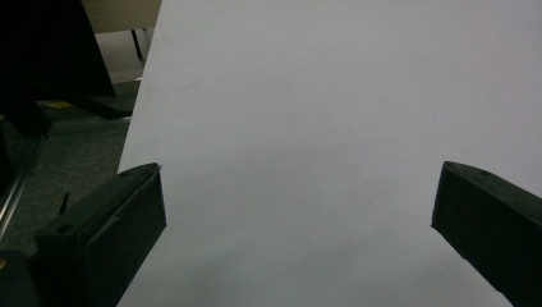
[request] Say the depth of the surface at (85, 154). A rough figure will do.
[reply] The surface at (85, 154) is at a depth of 45 inches.
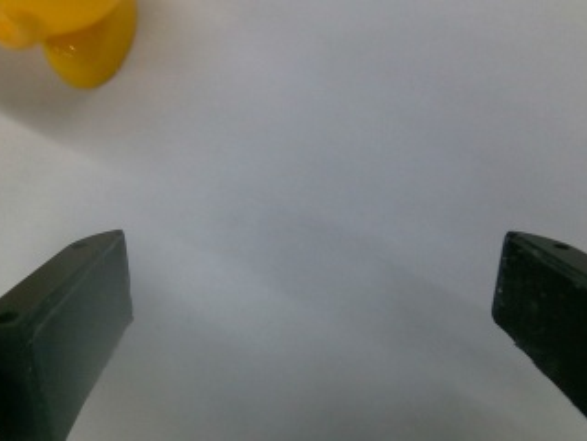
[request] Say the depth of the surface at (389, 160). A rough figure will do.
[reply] The surface at (389, 160) is at a depth of 6 inches.
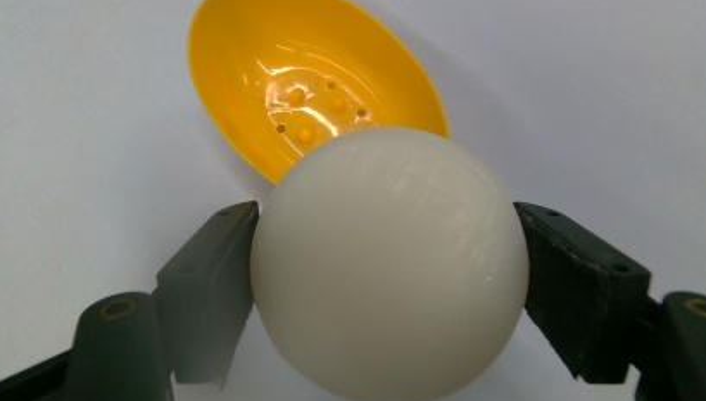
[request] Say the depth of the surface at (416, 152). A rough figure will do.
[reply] The surface at (416, 152) is at a depth of 3 inches.
